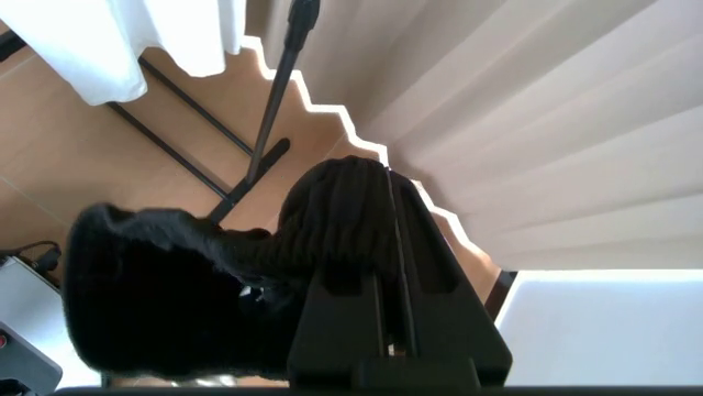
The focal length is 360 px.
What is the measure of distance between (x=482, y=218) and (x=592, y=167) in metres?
0.456

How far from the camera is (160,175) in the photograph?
41.36 inches

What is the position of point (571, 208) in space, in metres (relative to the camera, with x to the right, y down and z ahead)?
(0.595, 0.027, 0.950)

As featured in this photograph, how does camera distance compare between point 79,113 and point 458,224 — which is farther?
point 458,224

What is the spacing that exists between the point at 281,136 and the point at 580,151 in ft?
2.834

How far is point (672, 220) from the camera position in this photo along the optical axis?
80.0 cm

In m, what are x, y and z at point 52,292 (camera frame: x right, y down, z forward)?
(-0.601, 0.188, 0.702)

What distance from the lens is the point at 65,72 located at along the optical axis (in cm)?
66.7

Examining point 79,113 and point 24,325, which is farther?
point 79,113

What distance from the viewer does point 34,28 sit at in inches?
21.96

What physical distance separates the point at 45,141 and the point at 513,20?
3.910 ft

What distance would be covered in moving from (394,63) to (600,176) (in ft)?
1.837

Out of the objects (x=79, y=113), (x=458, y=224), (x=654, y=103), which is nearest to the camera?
(x=654, y=103)

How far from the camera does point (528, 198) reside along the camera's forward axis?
1.021 meters

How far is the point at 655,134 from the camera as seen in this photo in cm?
67.0

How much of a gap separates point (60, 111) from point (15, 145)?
14.0cm

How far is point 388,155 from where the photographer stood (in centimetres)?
127.9

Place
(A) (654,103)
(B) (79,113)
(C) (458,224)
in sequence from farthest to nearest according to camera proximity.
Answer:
(C) (458,224)
(B) (79,113)
(A) (654,103)

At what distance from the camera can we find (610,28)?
1.866 feet

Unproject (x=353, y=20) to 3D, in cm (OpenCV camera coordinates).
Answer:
(0.6, -43.4, 86.2)

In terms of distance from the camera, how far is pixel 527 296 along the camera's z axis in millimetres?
1211

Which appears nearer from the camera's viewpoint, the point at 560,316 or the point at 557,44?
the point at 557,44

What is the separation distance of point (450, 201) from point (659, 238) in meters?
0.579
